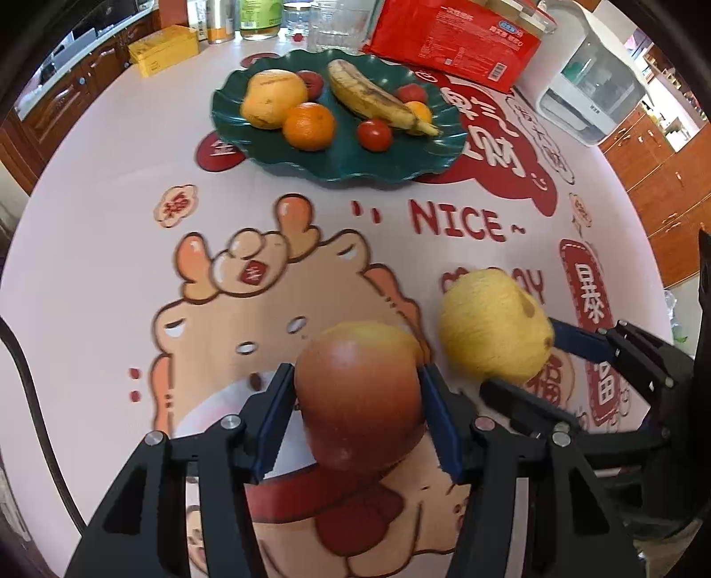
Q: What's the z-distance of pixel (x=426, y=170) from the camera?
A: Pixel (x=426, y=170) appears at a camera distance of 17.4 centimetres.
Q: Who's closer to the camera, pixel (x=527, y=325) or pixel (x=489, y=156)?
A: Of the two, pixel (x=527, y=325) and pixel (x=489, y=156), the one nearest the camera is pixel (x=527, y=325).
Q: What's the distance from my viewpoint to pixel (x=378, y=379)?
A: Pixel (x=378, y=379) is at a depth of 9.3 centimetres.
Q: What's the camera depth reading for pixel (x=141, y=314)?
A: In this image, the depth of pixel (x=141, y=314) is roughly 13.5 centimetres.
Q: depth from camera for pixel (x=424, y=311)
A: The photo places pixel (x=424, y=311) at a depth of 17.2 centimetres.
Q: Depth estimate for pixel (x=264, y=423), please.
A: Pixel (x=264, y=423) is at a depth of 7.7 centimetres.
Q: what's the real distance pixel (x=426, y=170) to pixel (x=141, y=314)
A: Pixel (x=426, y=170) and pixel (x=141, y=314) are 21.6 centimetres apart.
